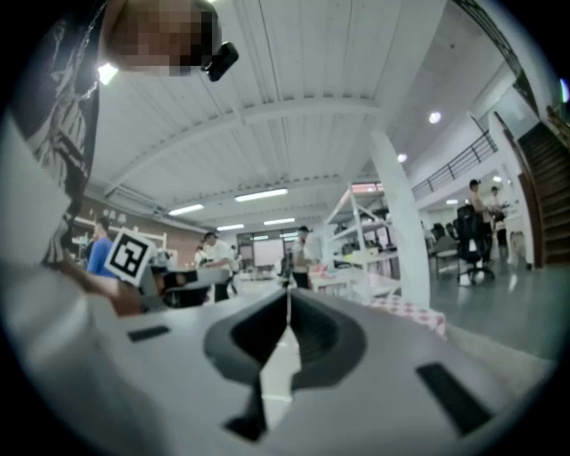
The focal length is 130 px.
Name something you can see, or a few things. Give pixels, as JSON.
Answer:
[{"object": "checkered cloth", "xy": [414, 313]}]

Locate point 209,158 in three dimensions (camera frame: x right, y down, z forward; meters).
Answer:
(-1.410, -1.137, 2.017)

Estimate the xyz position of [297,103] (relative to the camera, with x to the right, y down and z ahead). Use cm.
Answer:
(8.0, -134.0, 119.9)

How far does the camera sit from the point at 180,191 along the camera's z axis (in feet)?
9.262

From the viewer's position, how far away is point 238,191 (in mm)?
3214

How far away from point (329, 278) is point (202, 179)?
3.152 meters

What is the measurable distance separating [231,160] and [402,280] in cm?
311.7

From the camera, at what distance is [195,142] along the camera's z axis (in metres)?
1.608

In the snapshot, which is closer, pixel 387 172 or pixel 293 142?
pixel 387 172

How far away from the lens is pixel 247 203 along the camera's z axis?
4081mm

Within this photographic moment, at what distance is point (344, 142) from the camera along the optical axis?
2006 millimetres

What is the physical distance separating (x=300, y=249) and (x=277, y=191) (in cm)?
132.1

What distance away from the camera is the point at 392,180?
4.249ft

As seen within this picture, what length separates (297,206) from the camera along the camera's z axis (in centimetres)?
486.5

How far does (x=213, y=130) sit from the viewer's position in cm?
127.5

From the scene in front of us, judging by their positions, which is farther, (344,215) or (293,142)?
(344,215)

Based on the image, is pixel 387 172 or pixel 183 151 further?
pixel 183 151

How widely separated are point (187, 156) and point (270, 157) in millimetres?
1466
